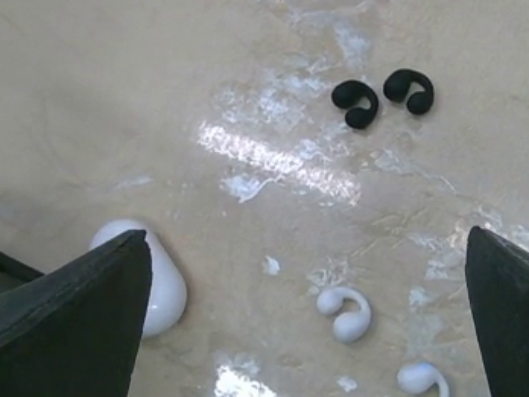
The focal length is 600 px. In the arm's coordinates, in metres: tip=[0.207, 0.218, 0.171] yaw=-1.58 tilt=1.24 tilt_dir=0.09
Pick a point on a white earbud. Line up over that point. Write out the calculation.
White earbud: pixel (351, 324)
Spot straight below the gripper: (400, 314)
Error right in the picture ≈ -0.021 m
Error up in the picture ≈ -0.005 m
Picture right, in the arm's axes = (cos(yaw), sin(yaw)) = (cos(-1.58), sin(-1.58)) = (-0.009, -1.000)
Picture up, in the arm's axes = (-sin(yaw), cos(yaw)) = (1.000, -0.009)
Move = error right × picture right + error up × picture up = -0.021 × (-0.009, -1.000) + (-0.005) × (1.000, -0.009) = (-0.005, 0.021) m
New position = tip + move = (0.207, 0.218) + (-0.005, 0.021) = (0.202, 0.239) m
Distance to move = √((-0.005)² + 0.021²) = 0.022 m
Lined up already (within 0.02 m)? 0.022 ≥ 0.02, so no
